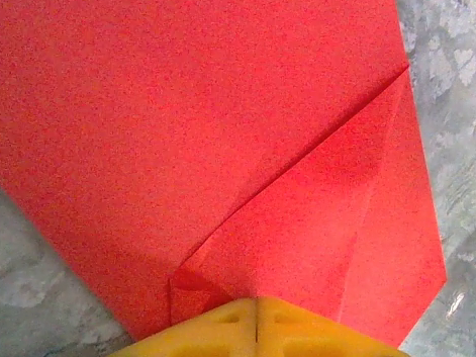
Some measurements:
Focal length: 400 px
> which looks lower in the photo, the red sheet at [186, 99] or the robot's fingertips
The robot's fingertips.
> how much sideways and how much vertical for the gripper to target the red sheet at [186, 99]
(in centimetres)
1.3 cm to the left and 5.2 cm up.
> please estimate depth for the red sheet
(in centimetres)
Roughly 7.2 cm.
